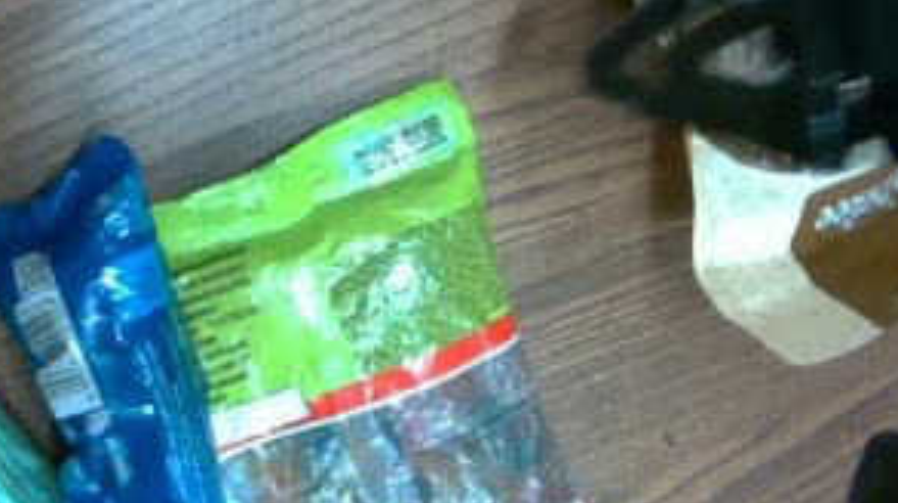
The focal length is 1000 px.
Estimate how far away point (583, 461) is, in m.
0.372
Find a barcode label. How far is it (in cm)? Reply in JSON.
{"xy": [412, 142], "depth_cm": 33.2}
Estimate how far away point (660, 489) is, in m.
0.381
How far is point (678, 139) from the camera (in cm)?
36.4
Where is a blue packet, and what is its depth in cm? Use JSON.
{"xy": [59, 253], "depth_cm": 28.2}
